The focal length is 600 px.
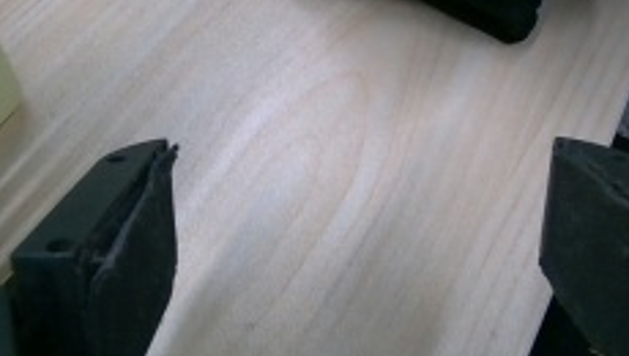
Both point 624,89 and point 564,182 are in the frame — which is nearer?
point 564,182

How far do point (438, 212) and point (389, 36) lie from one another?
0.050 metres

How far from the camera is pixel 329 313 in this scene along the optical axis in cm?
12.5

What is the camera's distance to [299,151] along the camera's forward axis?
0.140 meters

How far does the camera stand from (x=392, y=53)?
6.08 inches

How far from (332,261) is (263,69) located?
0.171ft

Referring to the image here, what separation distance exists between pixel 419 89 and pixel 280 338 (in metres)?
0.070

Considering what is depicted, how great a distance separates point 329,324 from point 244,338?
0.017 metres

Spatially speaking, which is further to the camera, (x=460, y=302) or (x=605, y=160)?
(x=460, y=302)

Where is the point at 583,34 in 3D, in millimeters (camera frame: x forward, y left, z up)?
(162, -75, 40)

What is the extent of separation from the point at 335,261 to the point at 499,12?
0.078 metres

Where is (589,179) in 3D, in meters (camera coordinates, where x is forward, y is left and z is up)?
(0.082, -0.038, 0.000)

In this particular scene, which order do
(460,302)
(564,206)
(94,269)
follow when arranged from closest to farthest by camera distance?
(94,269), (564,206), (460,302)

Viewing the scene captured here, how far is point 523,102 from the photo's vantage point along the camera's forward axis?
0.495ft

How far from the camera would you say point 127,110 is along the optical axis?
14.1 centimetres

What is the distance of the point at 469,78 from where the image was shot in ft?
0.502

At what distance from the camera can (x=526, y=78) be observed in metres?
0.154

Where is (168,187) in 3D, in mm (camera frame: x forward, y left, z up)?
(92, 23, -1)

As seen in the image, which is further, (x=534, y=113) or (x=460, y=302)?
(x=534, y=113)

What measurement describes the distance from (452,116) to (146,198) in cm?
8.9

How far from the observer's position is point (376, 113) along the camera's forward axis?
14.6 cm

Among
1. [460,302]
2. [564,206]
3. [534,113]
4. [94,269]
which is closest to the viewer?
[94,269]

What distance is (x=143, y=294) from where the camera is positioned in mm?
81
